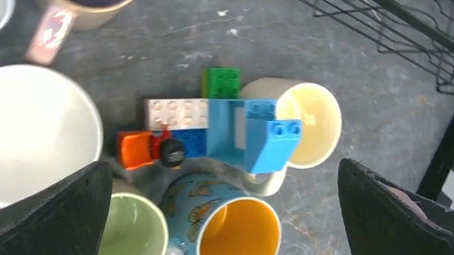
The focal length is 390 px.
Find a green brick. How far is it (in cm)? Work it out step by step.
Location: (220, 79)
Opposite edges: (202, 83), (239, 83)
Size in pixels = 239 − 202 = 37 px
True size ≈ 4.0 cm
Distance = focal length × true size / size in pixels = 390 × 4.0 / 37 = 42.2 cm
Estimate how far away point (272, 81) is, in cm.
44.3
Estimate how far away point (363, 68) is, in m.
0.55
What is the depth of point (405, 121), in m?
0.59
